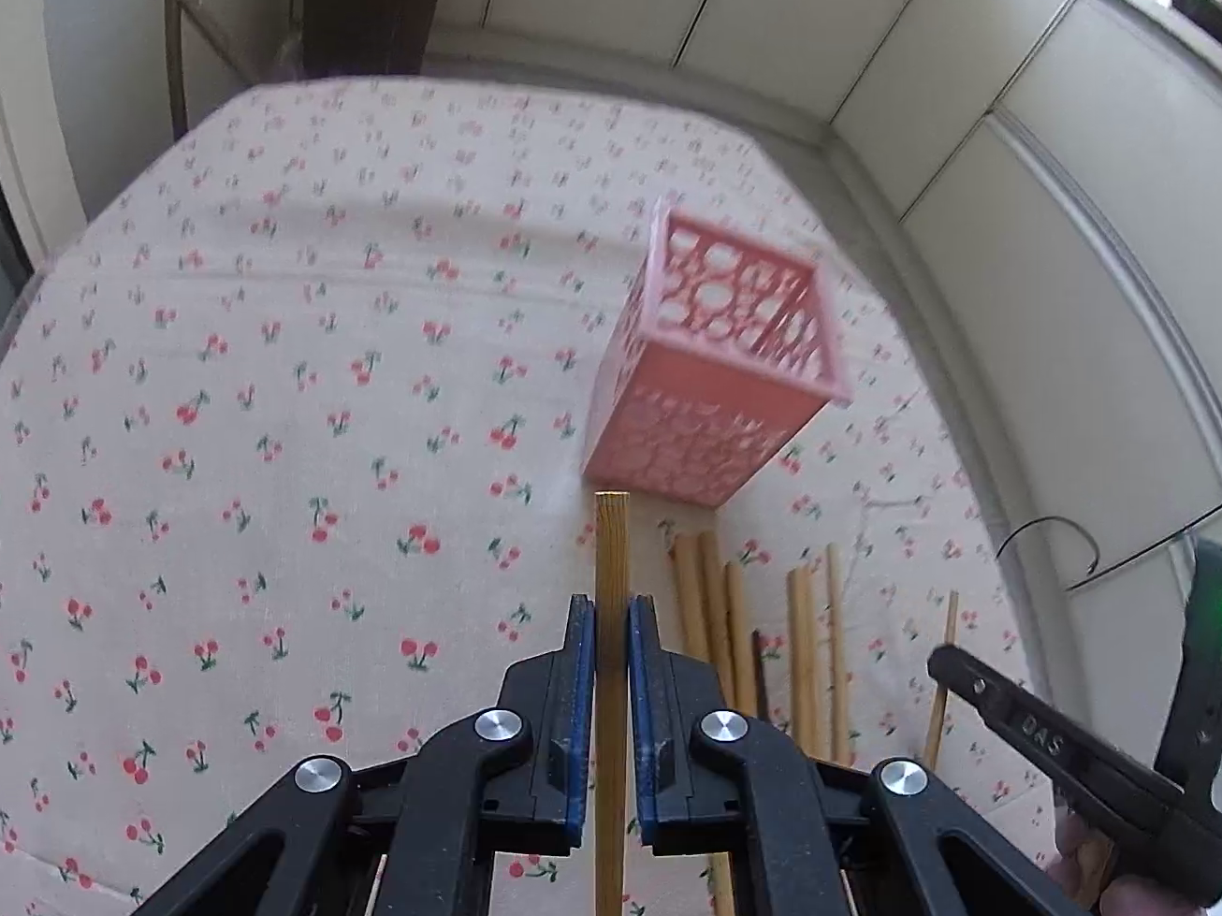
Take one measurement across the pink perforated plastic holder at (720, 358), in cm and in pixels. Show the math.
Physical size ≈ 11.4 cm
Edge pixels: (682, 500), (774, 247)
Size in the image = sqrt((774 - 682)^2 + (500 - 247)^2) = 269 px
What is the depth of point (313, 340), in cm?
24.3
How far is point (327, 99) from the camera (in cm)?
33.4
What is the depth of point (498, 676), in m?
0.203
